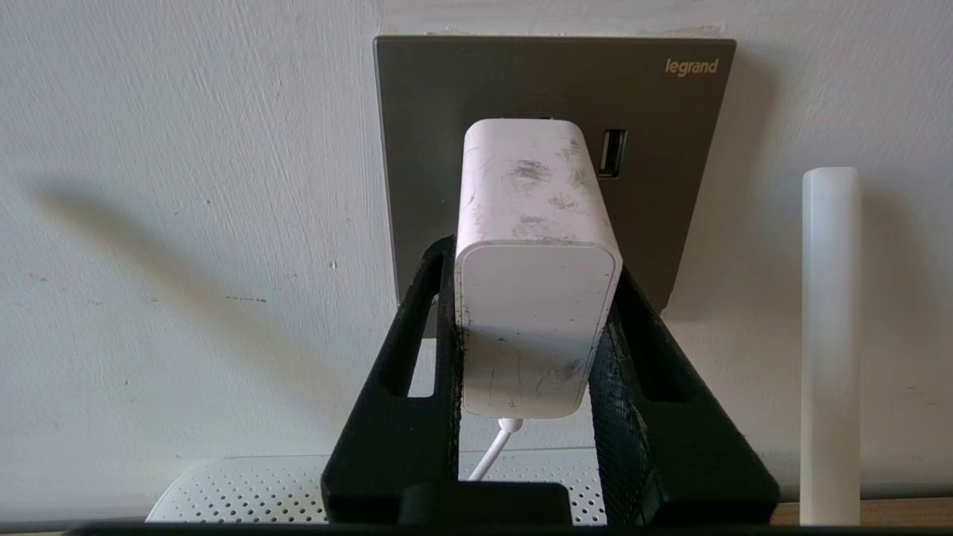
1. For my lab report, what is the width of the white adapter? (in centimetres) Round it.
3 centimeters.
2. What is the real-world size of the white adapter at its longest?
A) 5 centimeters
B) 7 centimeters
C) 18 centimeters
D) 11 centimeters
B
